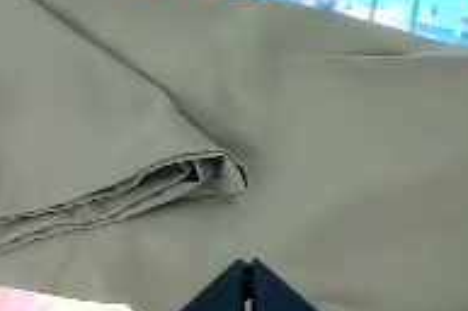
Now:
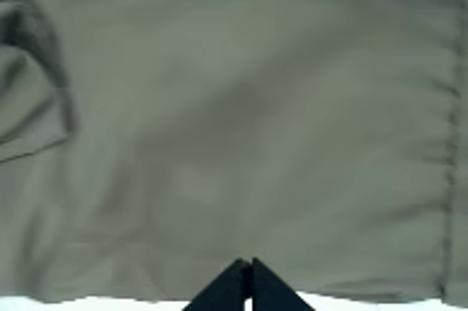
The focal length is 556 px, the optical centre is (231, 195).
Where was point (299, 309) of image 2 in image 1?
on the gripper
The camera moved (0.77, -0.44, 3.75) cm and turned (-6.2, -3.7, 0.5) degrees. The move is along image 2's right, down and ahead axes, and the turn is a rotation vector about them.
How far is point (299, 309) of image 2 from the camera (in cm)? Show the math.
Match in image 1: it moves with the camera, so can't triangulate
Estimated depth ≈ 13.0 cm
